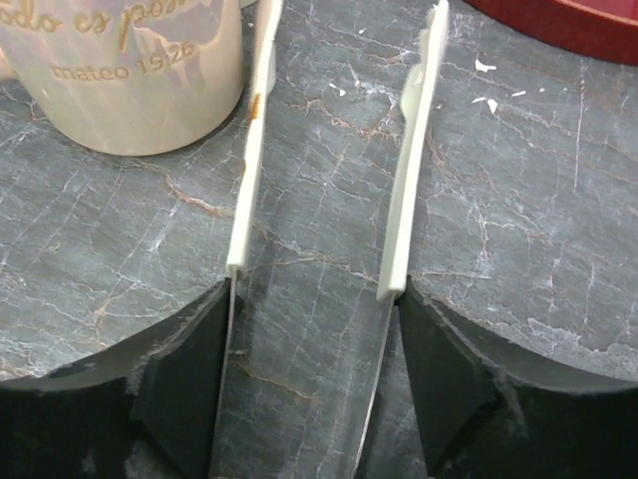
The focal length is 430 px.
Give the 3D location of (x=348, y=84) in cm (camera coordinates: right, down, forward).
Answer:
(1.4, -7.3, 20.3)

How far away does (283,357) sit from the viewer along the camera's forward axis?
0.148m

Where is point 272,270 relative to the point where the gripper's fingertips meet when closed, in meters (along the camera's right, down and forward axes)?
(-0.017, -0.006, 0.011)

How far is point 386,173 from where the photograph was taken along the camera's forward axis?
7.22 inches

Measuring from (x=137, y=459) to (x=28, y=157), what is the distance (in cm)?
15.2

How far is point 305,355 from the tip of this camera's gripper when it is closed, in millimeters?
23

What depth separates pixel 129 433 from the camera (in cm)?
6.5

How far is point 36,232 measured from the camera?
16.0 centimetres

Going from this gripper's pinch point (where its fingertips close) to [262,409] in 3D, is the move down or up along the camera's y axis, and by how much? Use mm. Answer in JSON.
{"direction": "down", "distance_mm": 38}

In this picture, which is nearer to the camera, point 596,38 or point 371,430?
point 371,430

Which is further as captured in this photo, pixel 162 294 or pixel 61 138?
pixel 61 138

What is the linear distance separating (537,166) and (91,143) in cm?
18.7

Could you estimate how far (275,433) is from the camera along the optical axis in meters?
0.138

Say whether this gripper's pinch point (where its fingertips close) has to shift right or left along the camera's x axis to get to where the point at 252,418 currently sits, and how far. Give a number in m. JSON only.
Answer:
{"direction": "left", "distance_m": 0.021}

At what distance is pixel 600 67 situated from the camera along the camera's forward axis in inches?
8.76

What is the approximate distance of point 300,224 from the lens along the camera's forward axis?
17.0 cm

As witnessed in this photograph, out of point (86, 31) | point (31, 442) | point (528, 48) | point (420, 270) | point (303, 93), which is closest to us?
point (31, 442)

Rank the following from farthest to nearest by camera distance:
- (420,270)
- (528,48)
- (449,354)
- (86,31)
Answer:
(528,48) → (420,270) → (86,31) → (449,354)

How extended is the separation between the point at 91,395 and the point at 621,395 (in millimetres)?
61

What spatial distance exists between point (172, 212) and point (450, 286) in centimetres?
11.0

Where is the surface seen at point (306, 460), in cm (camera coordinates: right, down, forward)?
(-0.4, 7.0, 13.5)

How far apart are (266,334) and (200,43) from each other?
9.9cm

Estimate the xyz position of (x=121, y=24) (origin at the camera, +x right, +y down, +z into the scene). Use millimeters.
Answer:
(-54, -59, 118)

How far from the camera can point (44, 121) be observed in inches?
7.12

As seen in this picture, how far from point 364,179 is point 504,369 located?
0.388ft

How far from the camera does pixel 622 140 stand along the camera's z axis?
0.664ft

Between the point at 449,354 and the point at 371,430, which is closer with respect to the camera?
the point at 449,354
